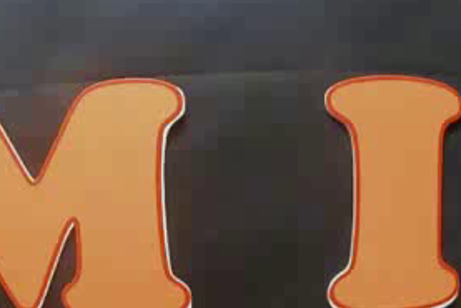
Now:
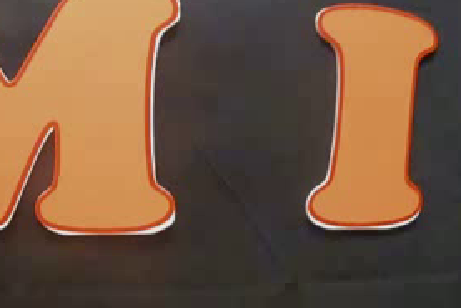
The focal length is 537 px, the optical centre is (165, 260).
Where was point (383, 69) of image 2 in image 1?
[402, 144]
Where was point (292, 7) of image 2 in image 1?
[300, 86]
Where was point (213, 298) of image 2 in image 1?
out of view
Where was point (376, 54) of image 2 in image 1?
[394, 129]
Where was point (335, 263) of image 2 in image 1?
out of view
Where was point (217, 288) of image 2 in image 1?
out of view
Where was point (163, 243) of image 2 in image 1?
out of view
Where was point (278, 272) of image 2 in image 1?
out of view
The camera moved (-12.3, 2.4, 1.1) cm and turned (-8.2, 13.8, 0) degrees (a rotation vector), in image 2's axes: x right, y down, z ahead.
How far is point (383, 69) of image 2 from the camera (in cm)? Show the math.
In image 1: (402, 144)
Lens distortion: too large to triangulate
Depth ≈ 55.8 cm
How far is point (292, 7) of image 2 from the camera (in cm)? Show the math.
In image 1: (300, 86)
Lens distortion: too large to triangulate
Depth ≈ 52.4 cm
